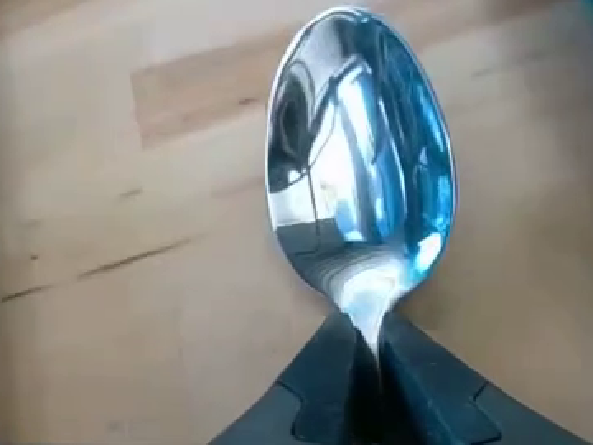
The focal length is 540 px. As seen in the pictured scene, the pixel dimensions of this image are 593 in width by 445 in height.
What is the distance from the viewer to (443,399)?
0.222ft

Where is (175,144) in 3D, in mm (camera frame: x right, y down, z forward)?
(-32, -21, 145)

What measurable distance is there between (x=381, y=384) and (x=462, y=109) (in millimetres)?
70

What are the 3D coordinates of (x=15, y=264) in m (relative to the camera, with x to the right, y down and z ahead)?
(-0.074, 0.011, 0.144)

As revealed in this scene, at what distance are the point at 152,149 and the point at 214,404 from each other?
70 mm

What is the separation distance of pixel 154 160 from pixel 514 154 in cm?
9.1

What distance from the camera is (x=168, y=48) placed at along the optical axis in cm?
15.6

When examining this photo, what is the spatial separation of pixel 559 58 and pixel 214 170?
0.088 m

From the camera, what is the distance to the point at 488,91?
0.126m

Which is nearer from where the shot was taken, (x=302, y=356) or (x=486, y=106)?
(x=302, y=356)

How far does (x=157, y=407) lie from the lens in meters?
0.121

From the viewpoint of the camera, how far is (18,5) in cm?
17.8

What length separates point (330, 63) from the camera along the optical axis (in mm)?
121

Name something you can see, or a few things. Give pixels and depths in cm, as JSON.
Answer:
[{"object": "spoon", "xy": [358, 155], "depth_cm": 11.5}]

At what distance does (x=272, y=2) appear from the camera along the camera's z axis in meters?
0.152

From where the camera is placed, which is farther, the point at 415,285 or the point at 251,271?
the point at 251,271

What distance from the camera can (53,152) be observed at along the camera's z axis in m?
0.154

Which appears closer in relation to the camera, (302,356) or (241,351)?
(302,356)
